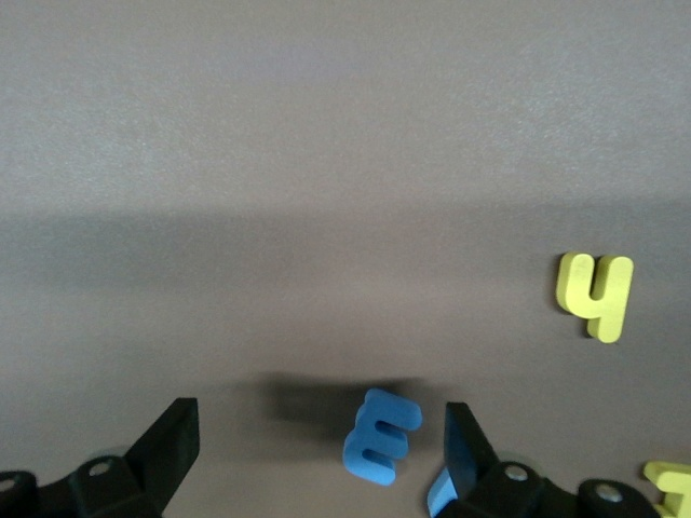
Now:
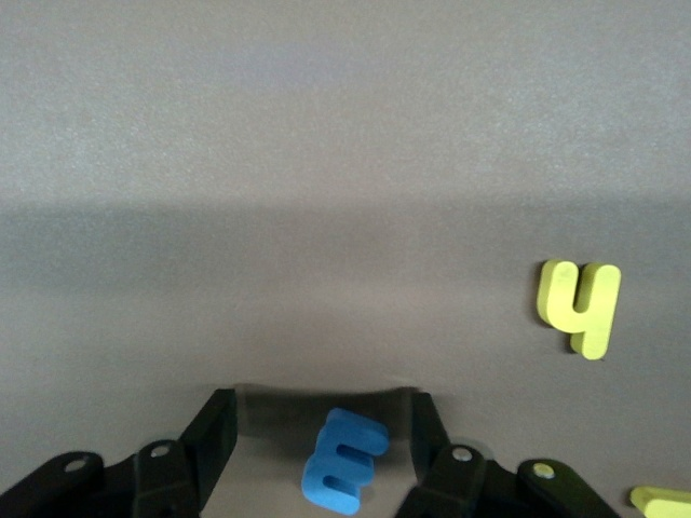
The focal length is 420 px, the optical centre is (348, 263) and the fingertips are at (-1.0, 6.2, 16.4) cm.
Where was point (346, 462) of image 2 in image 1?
[383, 437]
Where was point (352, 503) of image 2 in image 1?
[388, 474]
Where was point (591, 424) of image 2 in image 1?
[607, 403]
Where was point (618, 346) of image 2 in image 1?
[631, 331]
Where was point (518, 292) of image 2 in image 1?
[539, 282]
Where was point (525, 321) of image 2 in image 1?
[545, 308]
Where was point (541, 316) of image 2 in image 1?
[560, 304]
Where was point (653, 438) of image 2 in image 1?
[665, 416]
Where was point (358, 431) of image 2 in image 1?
[394, 408]
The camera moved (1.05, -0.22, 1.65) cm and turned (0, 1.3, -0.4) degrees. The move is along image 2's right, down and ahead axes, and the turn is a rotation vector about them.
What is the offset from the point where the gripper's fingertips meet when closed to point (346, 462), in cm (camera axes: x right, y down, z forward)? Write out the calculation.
In image 1: (383, 437)
Lens distortion: small
With the camera's turn undone = (383, 437) rotated by (0, -1.3, 0.4) degrees = (372, 437)
Parallax in x = 372 - 346 = 26 px
Pixels from centre = 372 - 348 = 24 px
Depth = (focal length · move right - pixels from centre · move ahead) / parallax = (420 · 1.05 - 24 · 1.65) / 26 = (441 - 39.6) / 26 = 401.4 / 26 = 15.4 cm
Right of the camera = (x - centre x) · depth / focal length = (346 - 348) · 15.4 / 420 = -0.1 cm
Down from the camera = (y - centre y) · depth / focal length = (462 - 263) · 15.4 / 420 = 7.3 cm
From the fingertips = (right, down, depth) - fingertips = (-0.1, 7.3, 15.4) - (-1.0, 6.2, 16.4) = (0.9, 1.1, -1.0) cm
Between the fingers? maybe
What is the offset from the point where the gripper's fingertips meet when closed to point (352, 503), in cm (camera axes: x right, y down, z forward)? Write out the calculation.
In image 1: (388, 474)
Lens distortion: small
With the camera's turn undone = (388, 474) rotated by (0, -1.3, 0.4) degrees = (377, 474)
Parallax in y = 474 - 503 = -29 px
Pixels from centre = 474 - 263 = 211 px
Depth = (focal length · move down - pixels from centre · move ahead) / parallax = (420 · (-0.22) - 211 · 1.65) / (-29) = (-92.4 - 348.15) / (-29) = -440.55 / (-29) = 15.2 cm
Right of the camera = (x - centre x) · depth / focal length = (352 - 348) · 15.2 / 420 = 0.1 cm
Down from the camera = (y - centre y) · depth / focal length = (503 - 263) · 15.2 / 420 = 8.7 cm
From the fingertips = (right, down, depth) - fingertips = (0.1, 8.7, 15.2) - (-1.0, 6.2, 16.4) = (1.1, 2.5, -1.2) cm
Between the fingers? no
